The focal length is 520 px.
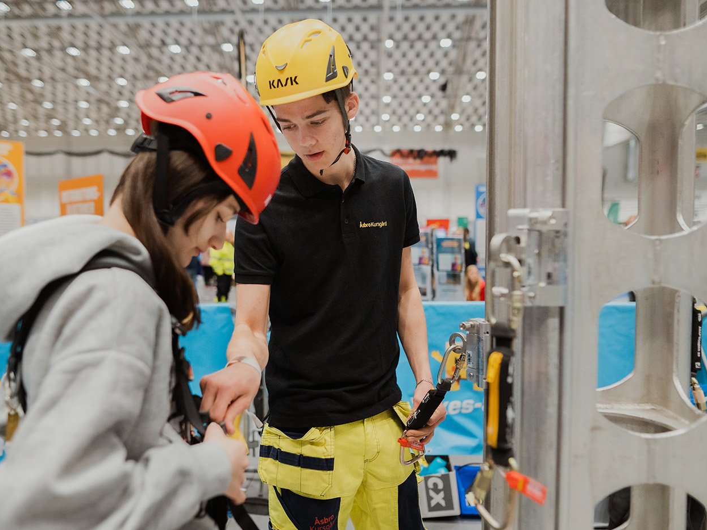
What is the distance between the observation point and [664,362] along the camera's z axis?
1.04 metres

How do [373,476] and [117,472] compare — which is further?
[373,476]

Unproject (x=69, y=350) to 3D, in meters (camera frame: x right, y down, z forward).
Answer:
(-0.40, 0.12, 0.73)

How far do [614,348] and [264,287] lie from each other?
2.75m

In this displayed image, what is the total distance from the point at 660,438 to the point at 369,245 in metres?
0.93

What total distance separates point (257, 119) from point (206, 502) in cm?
78

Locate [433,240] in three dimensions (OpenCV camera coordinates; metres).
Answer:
(1.51, -0.47, 9.77)

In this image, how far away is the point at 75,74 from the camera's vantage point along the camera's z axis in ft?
36.9

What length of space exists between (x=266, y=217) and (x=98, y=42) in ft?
33.9

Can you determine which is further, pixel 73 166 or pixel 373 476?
pixel 73 166

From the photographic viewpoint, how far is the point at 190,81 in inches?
40.9

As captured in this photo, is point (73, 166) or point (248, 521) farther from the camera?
point (73, 166)

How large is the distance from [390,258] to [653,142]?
0.82 m

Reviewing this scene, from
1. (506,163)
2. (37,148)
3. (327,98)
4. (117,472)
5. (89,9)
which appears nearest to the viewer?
(117,472)

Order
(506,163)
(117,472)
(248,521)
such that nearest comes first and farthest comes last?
1. (117,472)
2. (506,163)
3. (248,521)

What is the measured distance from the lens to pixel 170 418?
100 cm

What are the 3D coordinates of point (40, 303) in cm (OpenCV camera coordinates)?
(-50, 6, 81)

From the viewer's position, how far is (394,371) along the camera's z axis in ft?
5.50

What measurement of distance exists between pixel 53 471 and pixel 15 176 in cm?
609

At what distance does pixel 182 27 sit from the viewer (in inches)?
362

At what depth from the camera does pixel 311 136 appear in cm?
150

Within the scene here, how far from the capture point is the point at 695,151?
3.48ft

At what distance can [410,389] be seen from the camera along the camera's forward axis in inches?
141
